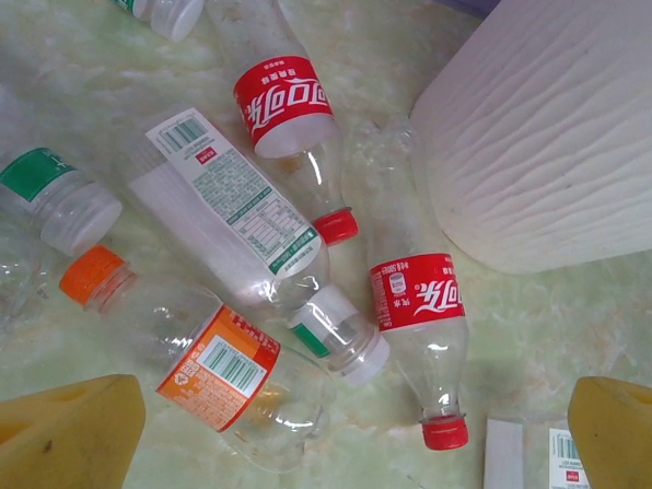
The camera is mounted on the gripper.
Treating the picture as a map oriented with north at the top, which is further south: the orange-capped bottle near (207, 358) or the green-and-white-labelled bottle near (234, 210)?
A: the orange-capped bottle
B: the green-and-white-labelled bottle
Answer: A: the orange-capped bottle
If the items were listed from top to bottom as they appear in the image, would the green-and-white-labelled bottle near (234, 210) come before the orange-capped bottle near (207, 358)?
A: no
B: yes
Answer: B: yes
